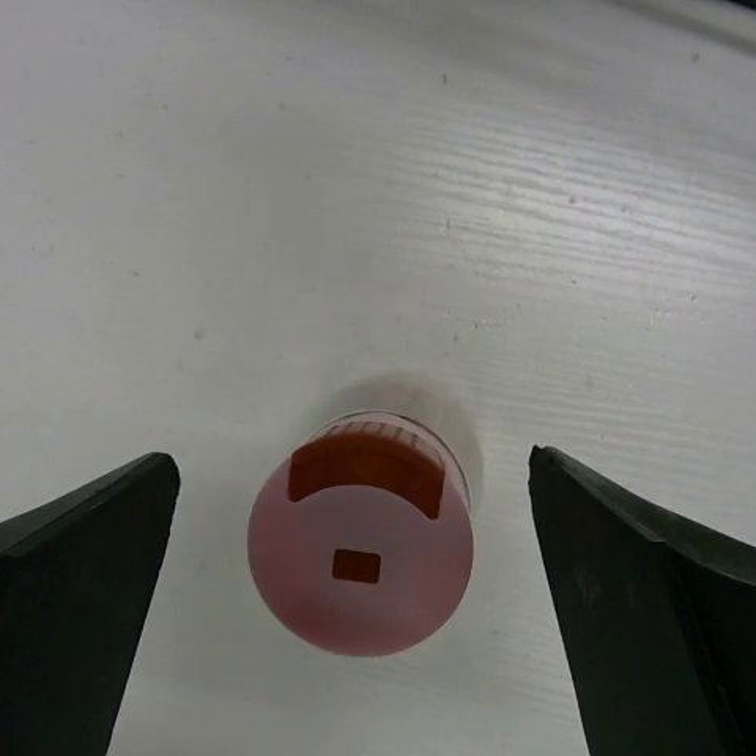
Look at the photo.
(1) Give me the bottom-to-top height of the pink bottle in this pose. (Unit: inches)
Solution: 4.4 inches
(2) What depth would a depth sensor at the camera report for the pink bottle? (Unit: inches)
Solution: 4.8 inches
